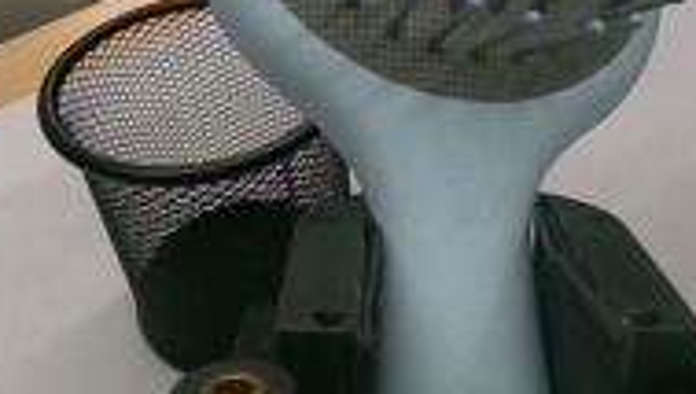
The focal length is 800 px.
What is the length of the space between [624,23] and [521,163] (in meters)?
0.022

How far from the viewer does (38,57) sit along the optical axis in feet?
1.522

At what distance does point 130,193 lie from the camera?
0.697 feet

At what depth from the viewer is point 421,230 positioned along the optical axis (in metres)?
0.092

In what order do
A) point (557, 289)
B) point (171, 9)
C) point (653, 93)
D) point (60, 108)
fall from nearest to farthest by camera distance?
1. point (557, 289)
2. point (60, 108)
3. point (171, 9)
4. point (653, 93)

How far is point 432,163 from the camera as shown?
93mm

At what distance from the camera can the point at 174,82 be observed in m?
0.268

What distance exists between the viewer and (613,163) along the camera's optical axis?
1.096ft

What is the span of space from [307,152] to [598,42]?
0.423 feet

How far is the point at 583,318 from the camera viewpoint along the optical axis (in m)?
0.080

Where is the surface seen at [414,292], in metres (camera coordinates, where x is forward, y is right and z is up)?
(0.091, 0.008, -0.011)

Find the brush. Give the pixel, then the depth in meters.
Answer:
(451, 241), 0.091 meters

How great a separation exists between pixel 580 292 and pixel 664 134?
0.289 m

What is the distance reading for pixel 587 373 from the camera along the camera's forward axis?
7.9cm

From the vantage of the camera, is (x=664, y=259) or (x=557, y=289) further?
(x=664, y=259)

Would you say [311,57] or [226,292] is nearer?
[311,57]

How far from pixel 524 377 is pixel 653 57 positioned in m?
0.338

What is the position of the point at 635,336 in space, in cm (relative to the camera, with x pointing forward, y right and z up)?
(7.1, 2.6, -1.3)
